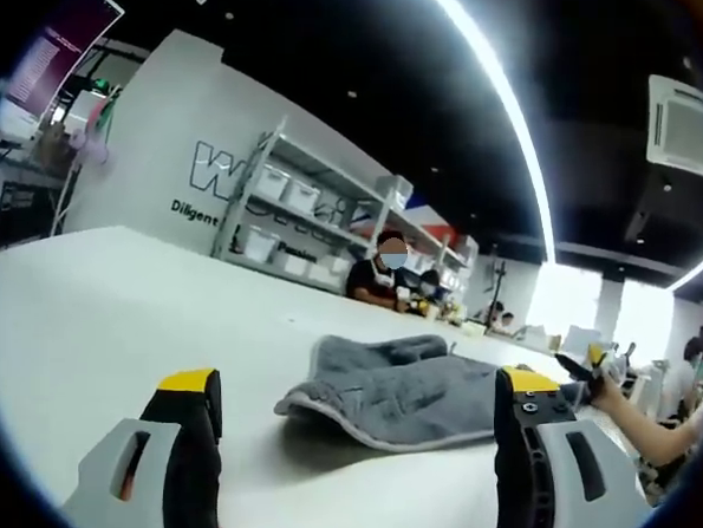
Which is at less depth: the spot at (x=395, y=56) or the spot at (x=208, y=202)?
The spot at (x=395, y=56)
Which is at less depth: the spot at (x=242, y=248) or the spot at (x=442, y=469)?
The spot at (x=442, y=469)
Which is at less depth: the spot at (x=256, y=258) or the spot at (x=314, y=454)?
The spot at (x=314, y=454)
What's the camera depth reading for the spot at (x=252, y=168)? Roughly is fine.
2.3 m
